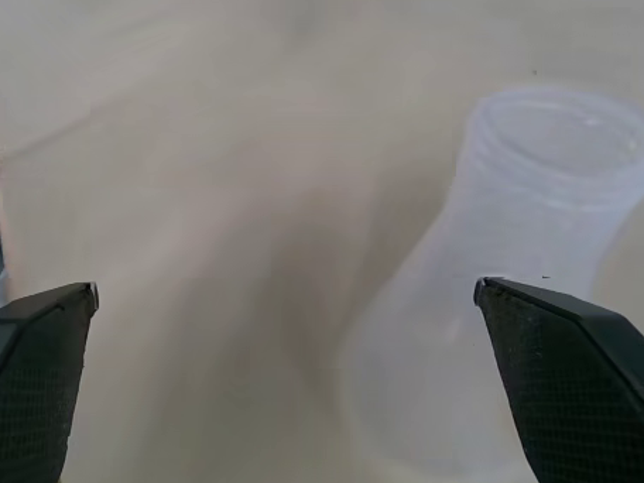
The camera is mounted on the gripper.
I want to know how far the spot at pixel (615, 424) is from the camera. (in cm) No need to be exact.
7

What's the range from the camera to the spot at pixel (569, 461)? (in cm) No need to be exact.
8

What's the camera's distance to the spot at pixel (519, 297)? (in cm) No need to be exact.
9

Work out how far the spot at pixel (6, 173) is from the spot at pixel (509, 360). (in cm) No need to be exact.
33

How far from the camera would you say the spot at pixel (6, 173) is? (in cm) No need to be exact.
32

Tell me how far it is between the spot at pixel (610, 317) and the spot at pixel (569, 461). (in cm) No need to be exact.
2

